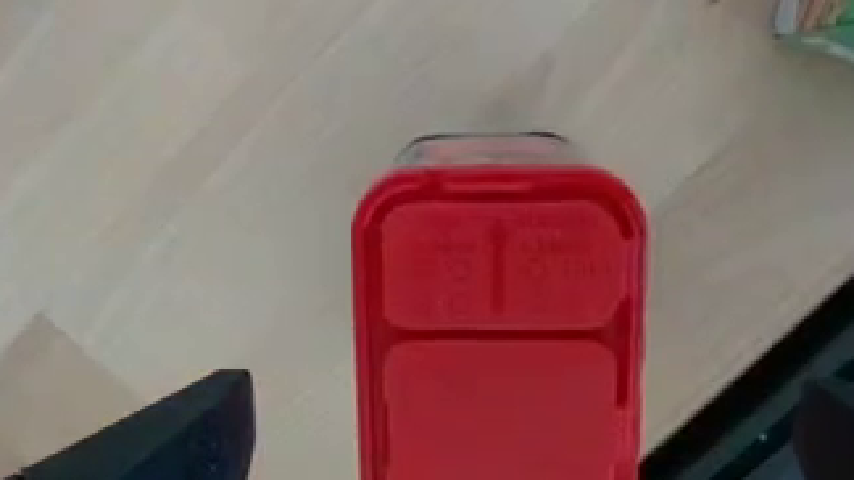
**Question:** The small red-lidded jar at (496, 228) is the target. How far do I shift sideways and vertically to align?
**Answer:** left: 0.2 cm, then up: 1.4 cm

**Question:** Tell me whether the jaws would still fall short of the small red-lidded jar once pushed 7 cm along their axis.
a) No
b) Yes
**Answer:** a

